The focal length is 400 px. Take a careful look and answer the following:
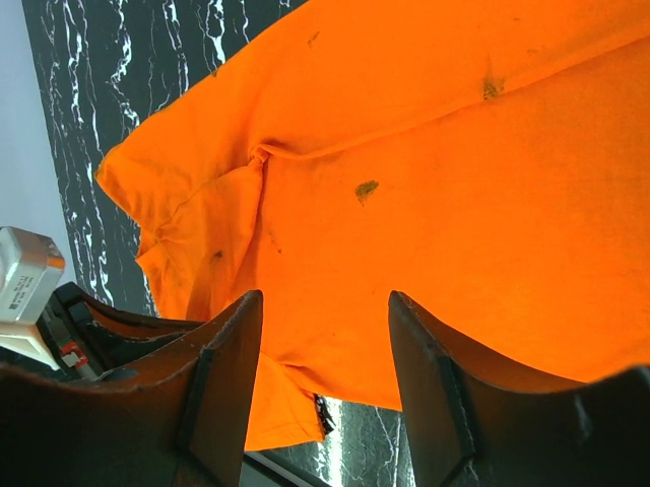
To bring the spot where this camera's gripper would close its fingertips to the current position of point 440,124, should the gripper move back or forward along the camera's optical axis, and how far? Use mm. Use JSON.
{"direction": "forward", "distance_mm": 107}

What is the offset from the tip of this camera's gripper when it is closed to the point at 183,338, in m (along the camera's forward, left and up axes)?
(-0.049, 0.035, -0.004)

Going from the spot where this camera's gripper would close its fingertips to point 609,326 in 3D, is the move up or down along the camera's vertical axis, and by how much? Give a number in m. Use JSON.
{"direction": "down", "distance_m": 0.026}

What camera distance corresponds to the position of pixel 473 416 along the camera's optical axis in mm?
65

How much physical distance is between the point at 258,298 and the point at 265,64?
245mm

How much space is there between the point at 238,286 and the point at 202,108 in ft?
0.578

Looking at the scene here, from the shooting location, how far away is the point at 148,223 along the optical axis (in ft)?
1.522

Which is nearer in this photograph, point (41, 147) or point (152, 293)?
point (152, 293)

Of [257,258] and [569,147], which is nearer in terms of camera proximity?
[569,147]

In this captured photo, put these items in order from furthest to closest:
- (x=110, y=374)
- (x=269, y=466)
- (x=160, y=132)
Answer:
(x=269, y=466)
(x=160, y=132)
(x=110, y=374)

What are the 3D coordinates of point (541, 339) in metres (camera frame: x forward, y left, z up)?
(0.251, -0.135, -0.058)

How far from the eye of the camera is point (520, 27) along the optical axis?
0.216m

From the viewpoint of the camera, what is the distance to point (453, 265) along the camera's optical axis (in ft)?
0.897

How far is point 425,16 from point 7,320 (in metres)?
0.291

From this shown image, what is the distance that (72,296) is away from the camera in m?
0.257

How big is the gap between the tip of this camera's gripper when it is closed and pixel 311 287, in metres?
0.206

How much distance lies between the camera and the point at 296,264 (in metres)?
0.358

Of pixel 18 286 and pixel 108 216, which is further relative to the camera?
pixel 108 216

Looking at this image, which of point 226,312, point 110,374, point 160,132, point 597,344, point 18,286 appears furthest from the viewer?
point 160,132

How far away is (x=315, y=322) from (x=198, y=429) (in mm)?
286

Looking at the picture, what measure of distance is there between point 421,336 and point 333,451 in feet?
1.136

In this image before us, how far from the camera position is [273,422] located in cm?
43.0

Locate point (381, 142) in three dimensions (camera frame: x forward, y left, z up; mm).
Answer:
(282, -37, 75)

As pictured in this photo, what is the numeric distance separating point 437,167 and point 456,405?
21.3 centimetres

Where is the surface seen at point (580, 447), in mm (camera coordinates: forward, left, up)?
(43, -27, -22)

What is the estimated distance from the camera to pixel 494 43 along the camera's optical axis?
0.225 metres

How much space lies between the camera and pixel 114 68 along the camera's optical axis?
17.88 inches
